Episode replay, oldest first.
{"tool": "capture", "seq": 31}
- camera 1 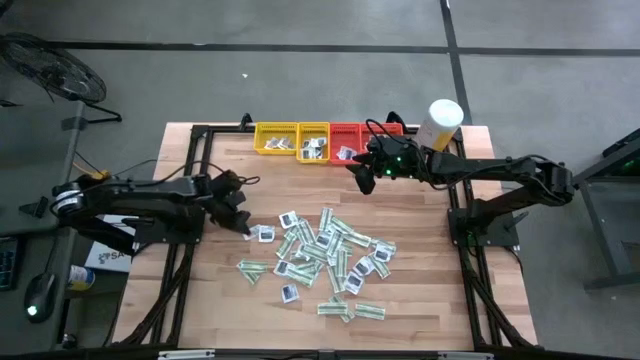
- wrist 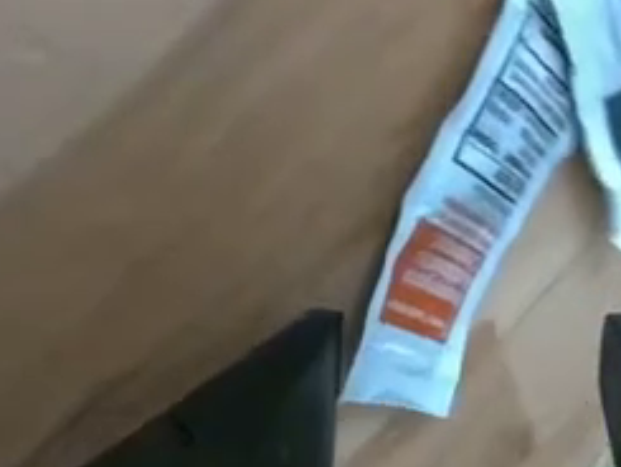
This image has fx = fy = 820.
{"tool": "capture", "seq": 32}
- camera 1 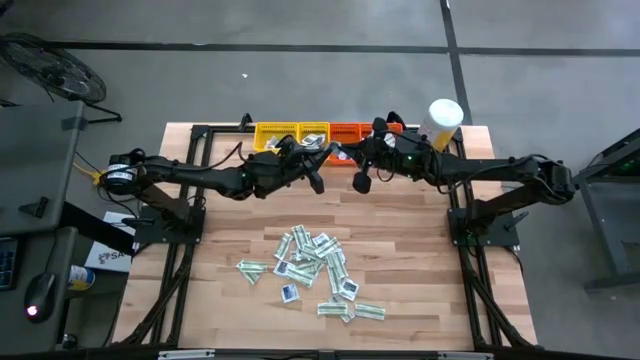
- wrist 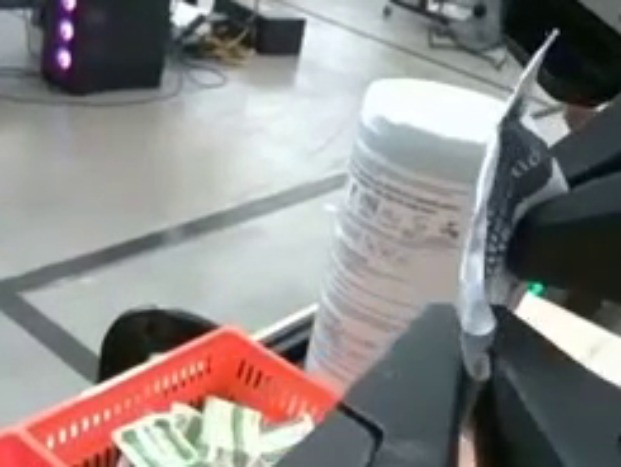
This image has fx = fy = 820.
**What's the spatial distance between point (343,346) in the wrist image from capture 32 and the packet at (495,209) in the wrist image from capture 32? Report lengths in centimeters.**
43.2

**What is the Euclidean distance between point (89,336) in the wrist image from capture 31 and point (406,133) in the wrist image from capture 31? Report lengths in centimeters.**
3.6

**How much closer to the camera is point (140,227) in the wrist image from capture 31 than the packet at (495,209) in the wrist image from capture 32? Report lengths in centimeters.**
4.0

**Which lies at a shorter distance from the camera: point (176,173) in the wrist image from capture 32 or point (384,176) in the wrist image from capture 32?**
point (384,176) in the wrist image from capture 32

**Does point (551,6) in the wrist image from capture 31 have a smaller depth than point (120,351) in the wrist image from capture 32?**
Yep.

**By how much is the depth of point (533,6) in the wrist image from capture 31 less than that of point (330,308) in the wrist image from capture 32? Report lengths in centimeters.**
45.7

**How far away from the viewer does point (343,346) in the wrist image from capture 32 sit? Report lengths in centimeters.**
53.4

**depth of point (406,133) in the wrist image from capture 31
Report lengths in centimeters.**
8.3

